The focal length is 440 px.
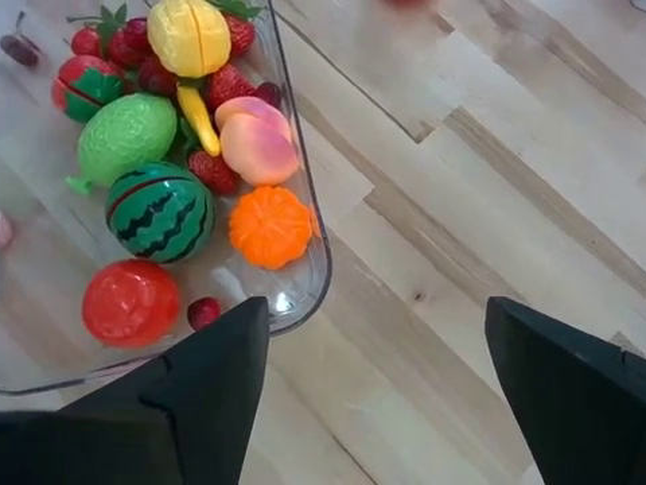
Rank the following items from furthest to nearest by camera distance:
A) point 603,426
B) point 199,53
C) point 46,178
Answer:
point 46,178 → point 199,53 → point 603,426

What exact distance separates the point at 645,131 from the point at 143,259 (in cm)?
35.4

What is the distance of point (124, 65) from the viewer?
1.015 feet

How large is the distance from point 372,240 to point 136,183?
0.495 ft

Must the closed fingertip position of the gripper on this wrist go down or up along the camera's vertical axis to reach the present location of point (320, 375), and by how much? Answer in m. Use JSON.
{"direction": "down", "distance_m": 0.070}

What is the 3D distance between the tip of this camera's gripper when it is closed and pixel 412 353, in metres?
0.193

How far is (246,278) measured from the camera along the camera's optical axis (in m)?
0.304

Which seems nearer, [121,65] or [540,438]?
[540,438]

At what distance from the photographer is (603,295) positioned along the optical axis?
0.285 m

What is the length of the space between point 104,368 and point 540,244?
30.7cm

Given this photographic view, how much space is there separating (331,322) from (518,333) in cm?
21.2

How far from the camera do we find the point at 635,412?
0.059m

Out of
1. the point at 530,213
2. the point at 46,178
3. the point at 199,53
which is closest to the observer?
the point at 199,53

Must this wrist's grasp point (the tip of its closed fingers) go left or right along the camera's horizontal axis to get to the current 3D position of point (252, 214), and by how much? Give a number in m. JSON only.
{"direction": "left", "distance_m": 0.059}

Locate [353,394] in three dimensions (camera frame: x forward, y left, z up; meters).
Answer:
(0.287, -0.020, -0.099)

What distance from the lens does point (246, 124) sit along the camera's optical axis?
10.83 inches

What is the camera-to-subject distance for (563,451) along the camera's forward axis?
0.247 feet

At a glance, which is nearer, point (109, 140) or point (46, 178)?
point (109, 140)

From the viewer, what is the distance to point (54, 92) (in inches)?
11.54

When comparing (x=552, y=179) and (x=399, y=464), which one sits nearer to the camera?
(x=399, y=464)

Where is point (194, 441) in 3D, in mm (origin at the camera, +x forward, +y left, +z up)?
(65, 19, -29)

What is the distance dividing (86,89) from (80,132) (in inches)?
2.02

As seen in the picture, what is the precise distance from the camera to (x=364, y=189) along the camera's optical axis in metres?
0.309

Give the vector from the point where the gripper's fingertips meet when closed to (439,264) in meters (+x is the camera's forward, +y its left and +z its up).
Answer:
(0.188, -0.063, 0.003)

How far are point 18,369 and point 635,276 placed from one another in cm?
42.2

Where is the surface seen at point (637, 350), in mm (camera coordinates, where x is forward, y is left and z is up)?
(277, -209, -72)

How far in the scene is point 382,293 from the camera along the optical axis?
29.6 cm
